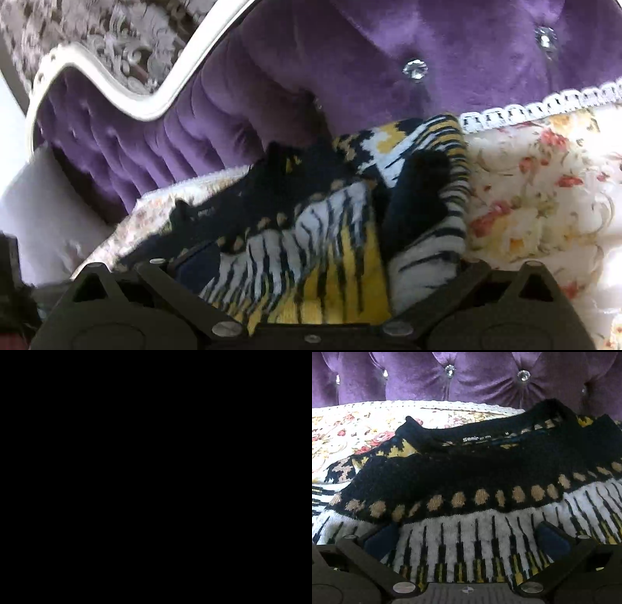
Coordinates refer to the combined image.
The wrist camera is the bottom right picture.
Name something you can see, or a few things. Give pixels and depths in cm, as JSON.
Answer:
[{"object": "patterned sweater", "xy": [470, 483], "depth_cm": 14.8}, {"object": "purple tufted sofa", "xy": [470, 361], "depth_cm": 23.5}]

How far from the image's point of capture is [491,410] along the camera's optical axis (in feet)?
0.812

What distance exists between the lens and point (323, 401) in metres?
0.287

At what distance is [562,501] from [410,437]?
0.150m

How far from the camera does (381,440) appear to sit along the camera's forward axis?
0.221m

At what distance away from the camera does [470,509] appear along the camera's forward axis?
0.434 feet

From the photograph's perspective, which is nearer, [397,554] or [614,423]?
[397,554]

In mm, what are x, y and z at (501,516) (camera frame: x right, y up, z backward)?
(21, -24, -129)

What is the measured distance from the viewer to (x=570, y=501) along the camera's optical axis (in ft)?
0.444

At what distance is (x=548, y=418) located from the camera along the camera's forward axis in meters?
0.230

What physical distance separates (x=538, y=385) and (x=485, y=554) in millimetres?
212

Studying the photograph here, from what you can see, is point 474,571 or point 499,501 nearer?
point 474,571

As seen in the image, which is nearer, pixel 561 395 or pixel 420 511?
pixel 420 511

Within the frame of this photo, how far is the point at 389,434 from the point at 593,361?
0.260m

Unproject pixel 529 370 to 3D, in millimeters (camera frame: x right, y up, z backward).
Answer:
(75, 128, -230)

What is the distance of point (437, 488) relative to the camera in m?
0.144

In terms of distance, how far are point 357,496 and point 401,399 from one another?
187mm

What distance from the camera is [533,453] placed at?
0.573 feet
